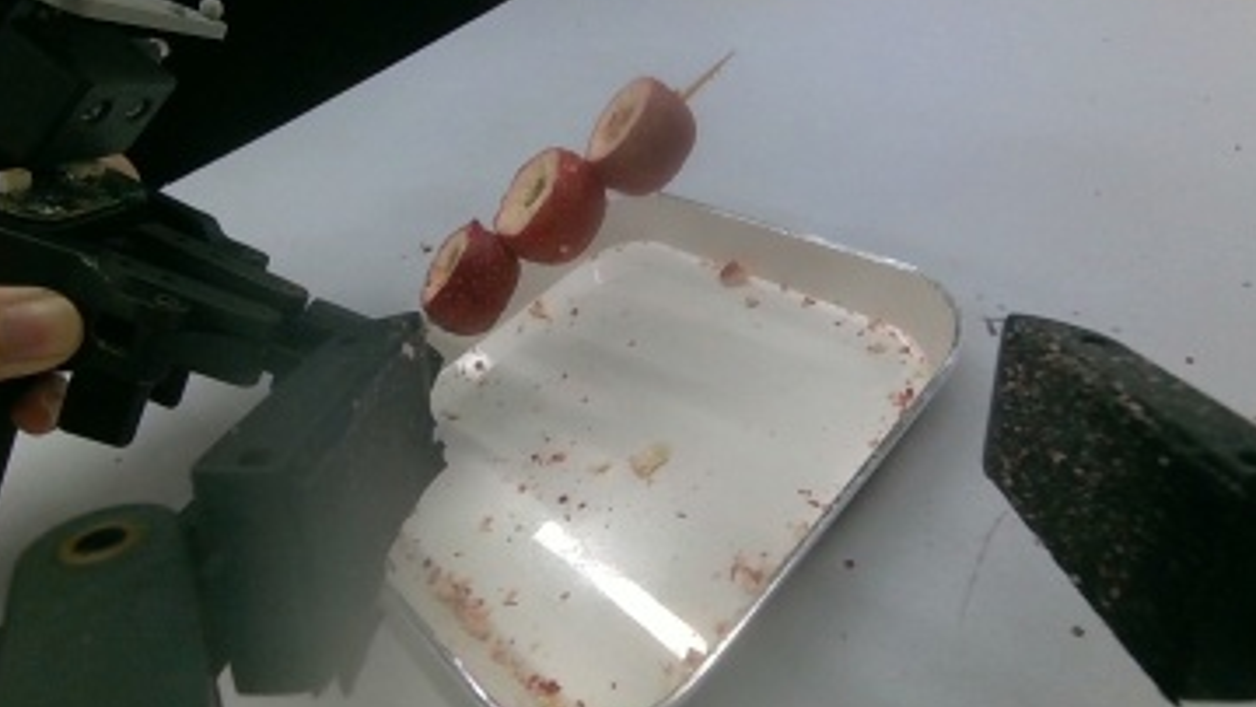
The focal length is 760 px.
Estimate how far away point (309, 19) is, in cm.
102.7
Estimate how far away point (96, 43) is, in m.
0.180
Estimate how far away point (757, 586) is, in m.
0.164
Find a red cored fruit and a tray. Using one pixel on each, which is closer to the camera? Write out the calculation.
Red cored fruit: at (641, 138), depth: about 18.6 cm
Tray: at (697, 379), depth: about 21.6 cm
Compare the depths: 18.6 < 21.6
Closer to the camera: red cored fruit
